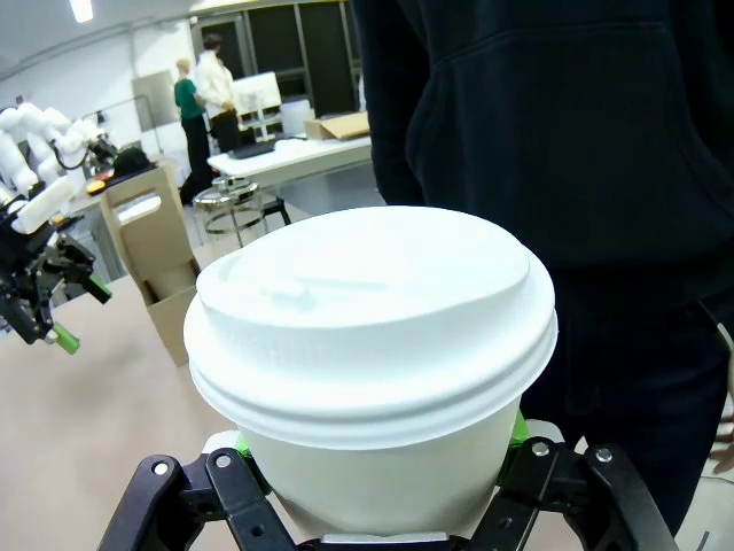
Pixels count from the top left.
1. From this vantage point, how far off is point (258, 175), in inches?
56.5
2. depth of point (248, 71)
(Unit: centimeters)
562.1
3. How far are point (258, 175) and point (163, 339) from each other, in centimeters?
108.1
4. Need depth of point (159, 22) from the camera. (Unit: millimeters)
4599
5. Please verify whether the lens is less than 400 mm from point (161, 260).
No
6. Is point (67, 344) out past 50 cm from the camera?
No
